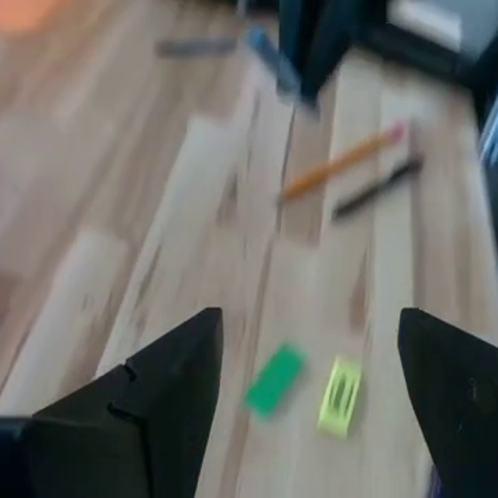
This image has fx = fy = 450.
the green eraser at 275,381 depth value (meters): 0.302
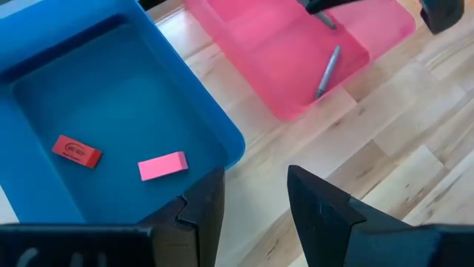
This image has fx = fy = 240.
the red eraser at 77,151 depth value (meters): 0.260
